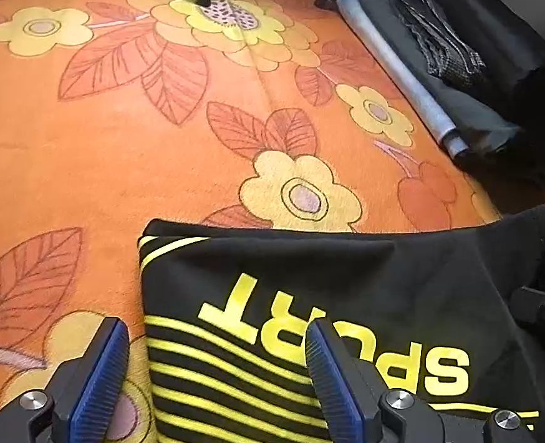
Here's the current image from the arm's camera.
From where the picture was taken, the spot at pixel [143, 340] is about 12 centimetres away.
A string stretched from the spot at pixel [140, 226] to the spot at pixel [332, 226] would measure 9 centimetres.
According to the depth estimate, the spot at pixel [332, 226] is 19 centimetres from the camera.
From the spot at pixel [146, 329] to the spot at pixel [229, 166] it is 10 centimetres.
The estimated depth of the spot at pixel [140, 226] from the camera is 15 centimetres.
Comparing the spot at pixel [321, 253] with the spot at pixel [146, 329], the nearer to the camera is the spot at pixel [146, 329].
